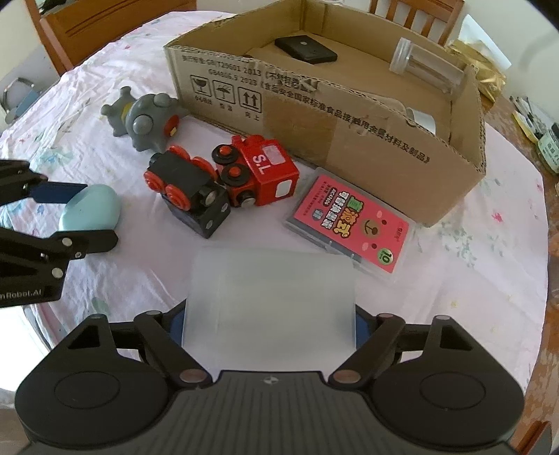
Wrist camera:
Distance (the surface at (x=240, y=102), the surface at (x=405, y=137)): 120 millimeters
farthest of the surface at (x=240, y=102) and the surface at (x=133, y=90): The surface at (x=133, y=90)
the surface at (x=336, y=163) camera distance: 178 millimeters
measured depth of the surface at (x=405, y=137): 126 millimeters
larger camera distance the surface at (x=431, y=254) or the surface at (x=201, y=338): The surface at (x=431, y=254)
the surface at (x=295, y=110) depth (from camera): 156 millimeters
